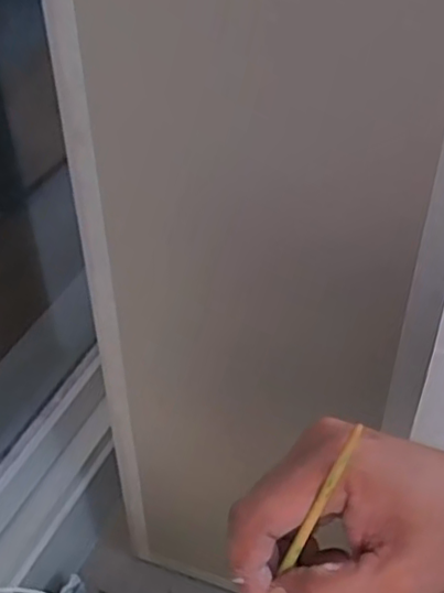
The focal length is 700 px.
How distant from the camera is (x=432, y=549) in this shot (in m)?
0.273

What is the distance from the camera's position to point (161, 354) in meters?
0.651

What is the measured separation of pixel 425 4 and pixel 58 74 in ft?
0.854

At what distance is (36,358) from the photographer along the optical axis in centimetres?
110.5

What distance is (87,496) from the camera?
89.2 cm

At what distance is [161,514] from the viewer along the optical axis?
30.68 inches

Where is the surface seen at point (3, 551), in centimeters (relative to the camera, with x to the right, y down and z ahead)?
(-23.4, 27.6, 74.0)

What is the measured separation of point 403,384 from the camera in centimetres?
54.4

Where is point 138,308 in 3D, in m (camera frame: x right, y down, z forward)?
(-0.073, 0.013, 0.626)

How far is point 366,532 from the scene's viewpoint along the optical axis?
0.282 m

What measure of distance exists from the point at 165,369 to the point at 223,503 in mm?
182

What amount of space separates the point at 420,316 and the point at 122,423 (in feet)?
1.136

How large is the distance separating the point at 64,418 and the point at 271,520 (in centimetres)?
60.4

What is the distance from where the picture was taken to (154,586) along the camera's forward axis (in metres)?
0.853

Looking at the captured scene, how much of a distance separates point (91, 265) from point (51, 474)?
0.321 m

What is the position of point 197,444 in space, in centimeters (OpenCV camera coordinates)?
(-2.4, 15.3, 70.3)

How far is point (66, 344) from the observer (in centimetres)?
115.9

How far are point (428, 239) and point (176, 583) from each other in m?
0.582
